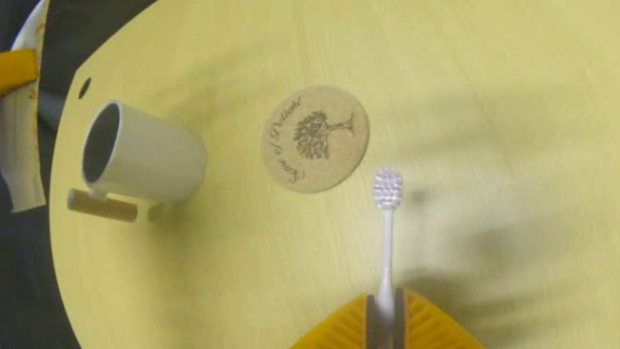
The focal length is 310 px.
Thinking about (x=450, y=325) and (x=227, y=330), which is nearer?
(x=450, y=325)

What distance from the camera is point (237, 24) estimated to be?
33.9cm

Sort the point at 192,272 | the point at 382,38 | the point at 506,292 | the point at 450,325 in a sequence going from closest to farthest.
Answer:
the point at 450,325, the point at 506,292, the point at 382,38, the point at 192,272

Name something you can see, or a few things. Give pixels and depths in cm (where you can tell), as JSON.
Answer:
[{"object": "coaster", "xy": [314, 139], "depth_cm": 24.4}, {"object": "white cup", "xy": [138, 156], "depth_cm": 22.2}, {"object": "toothbrush", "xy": [387, 234], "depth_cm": 14.8}, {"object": "desktop", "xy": [535, 110], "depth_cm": 17.4}, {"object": "tube", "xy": [21, 110]}]

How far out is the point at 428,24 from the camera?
0.228 m

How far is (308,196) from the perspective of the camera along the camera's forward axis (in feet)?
0.785

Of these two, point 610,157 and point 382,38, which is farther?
point 382,38

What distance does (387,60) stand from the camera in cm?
23.6

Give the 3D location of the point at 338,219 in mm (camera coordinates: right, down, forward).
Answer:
(21, 38, 224)

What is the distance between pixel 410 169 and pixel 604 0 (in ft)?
0.984

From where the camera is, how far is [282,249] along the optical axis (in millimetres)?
240

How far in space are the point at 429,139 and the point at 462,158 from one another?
1.15 inches

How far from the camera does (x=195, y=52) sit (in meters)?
0.361

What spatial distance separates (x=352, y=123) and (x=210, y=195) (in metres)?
0.155

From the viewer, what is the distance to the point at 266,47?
0.302 meters

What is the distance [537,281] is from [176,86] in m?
0.441

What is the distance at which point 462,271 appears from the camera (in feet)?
0.582

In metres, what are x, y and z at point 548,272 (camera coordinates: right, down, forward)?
(0.155, 0.077, 0.149)
